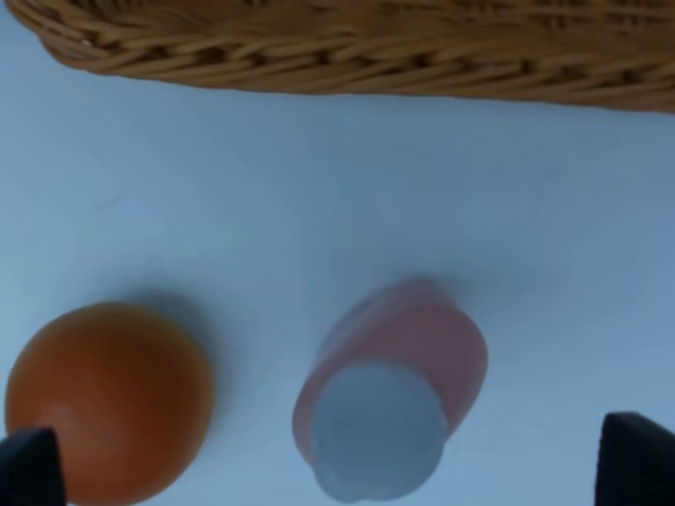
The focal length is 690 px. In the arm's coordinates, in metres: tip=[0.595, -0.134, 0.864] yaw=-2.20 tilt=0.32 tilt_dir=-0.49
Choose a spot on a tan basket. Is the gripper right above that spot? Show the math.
Tan basket: pixel (587, 52)
Going straight down, the gripper lands at: (335, 339)
Gap right in the picture ~ 0.068 m
Gap up in the picture ~ 0.087 m
Picture right, in the arm's axes = (cos(yaw), sin(yaw)) = (cos(-2.20), sin(-2.20)) = (-0.589, -0.808)
Picture up, in the arm's axes = (-sin(yaw), cos(yaw)) = (0.808, -0.589)
Move = gap right * picture right + gap up * picture up = 0.068 * (-0.589, -0.808) + 0.087 * (0.808, -0.589) = (0.030, -0.106) m
Goal = tip + move = (0.595, -0.134) + (0.030, -0.106) = (0.625, -0.240) m
Distance to move = sqrt(0.030**2 + (-0.106)**2) = 0.110 m
Lined up (within 0.02 m)? 0.110 >= 0.02, so no
